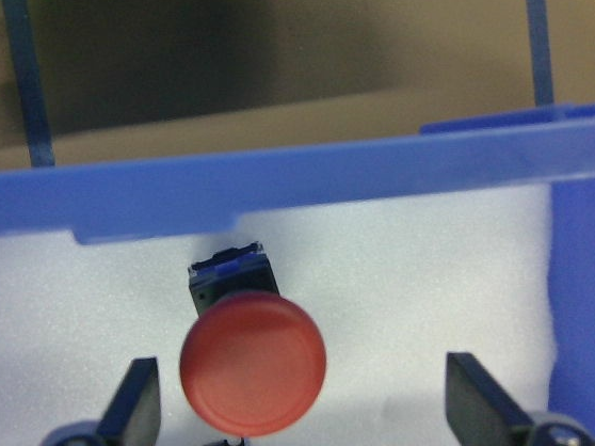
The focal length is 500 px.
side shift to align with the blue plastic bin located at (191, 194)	2.5 centimeters left
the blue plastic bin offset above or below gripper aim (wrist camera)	6.4 centimeters up
